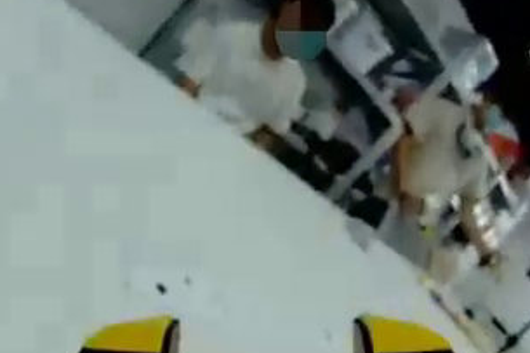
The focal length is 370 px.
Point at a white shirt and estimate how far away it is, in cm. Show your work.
Pixel: (252, 91)
Opposite edges: (202, 36), (289, 124)
Apparent size = sqrt((289 - 202)^2 + (124 - 36)^2) = 124 px
Real size ≈ 50.5 cm
Depth = focal length * real size / apparent size = 370 * 50.5 / 124 = 150.7 cm
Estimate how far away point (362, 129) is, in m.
3.051
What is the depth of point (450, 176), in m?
1.542
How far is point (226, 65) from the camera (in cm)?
134.8
